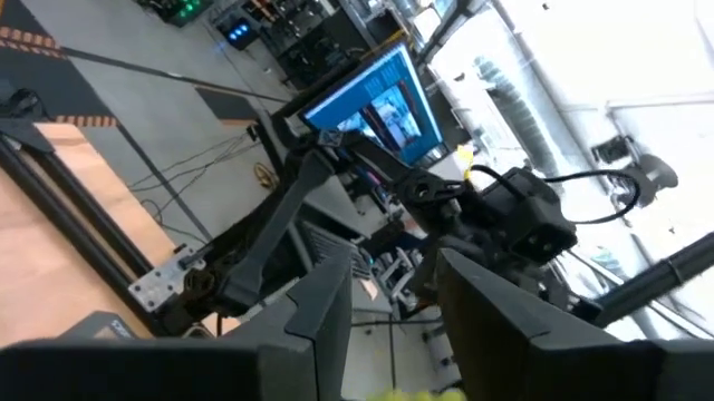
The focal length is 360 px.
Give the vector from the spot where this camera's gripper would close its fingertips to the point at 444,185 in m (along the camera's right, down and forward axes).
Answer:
(0.086, -0.040, 0.302)

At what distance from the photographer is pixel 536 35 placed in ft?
11.404

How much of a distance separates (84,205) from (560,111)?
4257 millimetres

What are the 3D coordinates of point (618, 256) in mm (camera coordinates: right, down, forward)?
(2697, 552, 3731)

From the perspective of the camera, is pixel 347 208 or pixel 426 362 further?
pixel 426 362

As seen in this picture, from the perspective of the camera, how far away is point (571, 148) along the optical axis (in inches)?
146.97

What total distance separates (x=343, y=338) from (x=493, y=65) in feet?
14.593

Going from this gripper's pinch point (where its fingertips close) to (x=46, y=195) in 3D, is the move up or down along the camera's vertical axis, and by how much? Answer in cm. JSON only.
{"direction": "up", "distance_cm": 3.1}

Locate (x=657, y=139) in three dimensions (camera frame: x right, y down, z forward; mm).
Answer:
(2464, -532, 2958)

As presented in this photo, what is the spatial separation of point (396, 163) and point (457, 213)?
120 mm

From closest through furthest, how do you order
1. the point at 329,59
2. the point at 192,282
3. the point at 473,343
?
1. the point at 473,343
2. the point at 192,282
3. the point at 329,59

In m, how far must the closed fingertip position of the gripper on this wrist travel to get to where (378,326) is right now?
4.221

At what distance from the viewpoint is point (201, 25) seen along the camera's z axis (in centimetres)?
507.1

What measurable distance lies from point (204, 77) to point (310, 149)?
3951 mm

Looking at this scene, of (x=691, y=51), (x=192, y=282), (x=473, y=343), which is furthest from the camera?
(x=691, y=51)

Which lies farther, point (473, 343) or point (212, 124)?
point (212, 124)

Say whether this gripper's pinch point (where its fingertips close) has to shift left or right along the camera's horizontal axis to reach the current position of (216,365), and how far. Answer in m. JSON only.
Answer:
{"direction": "left", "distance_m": 0.024}

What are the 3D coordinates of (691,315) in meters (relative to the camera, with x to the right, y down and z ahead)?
(3.127, 1.058, 3.379)

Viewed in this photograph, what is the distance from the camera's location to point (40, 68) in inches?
74.33

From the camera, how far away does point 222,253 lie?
72.4cm

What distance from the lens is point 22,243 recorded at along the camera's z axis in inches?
18.01

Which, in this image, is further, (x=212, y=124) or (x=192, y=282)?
(x=212, y=124)

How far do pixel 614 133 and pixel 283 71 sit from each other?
443.1cm

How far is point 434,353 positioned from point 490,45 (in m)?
4.123

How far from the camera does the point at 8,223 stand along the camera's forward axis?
45.6 centimetres

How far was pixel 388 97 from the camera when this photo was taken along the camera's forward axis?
127.4 centimetres

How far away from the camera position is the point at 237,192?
304.0 centimetres
